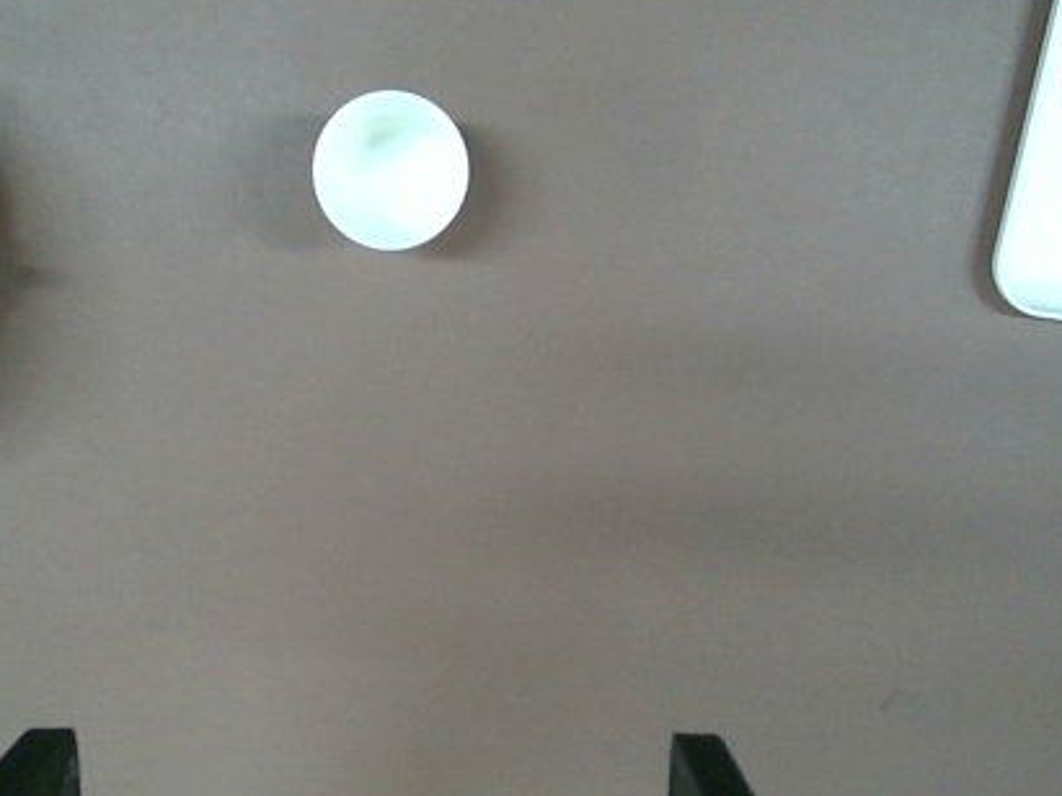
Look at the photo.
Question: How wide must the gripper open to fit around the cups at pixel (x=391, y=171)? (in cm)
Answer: 7.7 cm

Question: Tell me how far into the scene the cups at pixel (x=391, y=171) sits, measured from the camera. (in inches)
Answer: Maybe 20.0 in.

